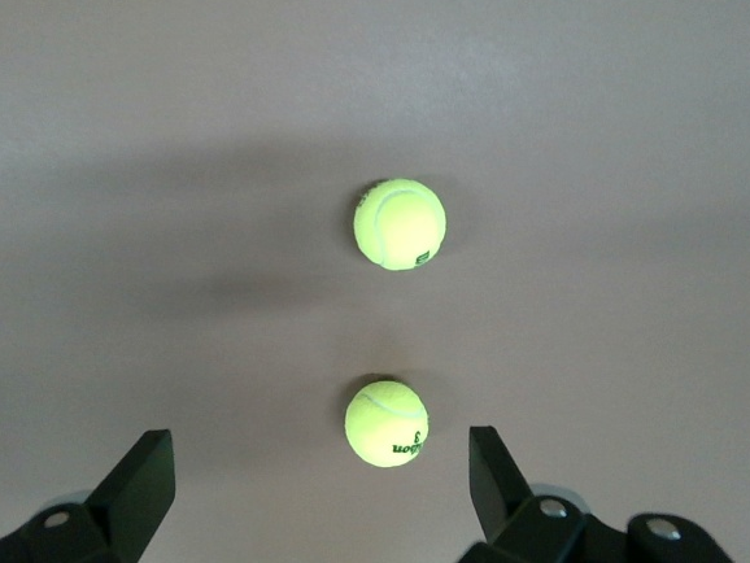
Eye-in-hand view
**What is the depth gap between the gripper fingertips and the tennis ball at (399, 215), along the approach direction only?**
About 19.4 centimetres, forward only.

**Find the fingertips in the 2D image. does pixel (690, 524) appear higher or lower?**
Pixel (690, 524) is lower in the 2D image.

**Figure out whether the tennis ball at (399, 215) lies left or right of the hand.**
I'd say right.

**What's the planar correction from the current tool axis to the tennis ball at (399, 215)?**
The gripper should go 4.3 centimetres right and 6.4 centimetres up.

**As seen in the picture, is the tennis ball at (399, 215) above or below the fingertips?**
The tennis ball at (399, 215) appears above the fingertips in the picture.

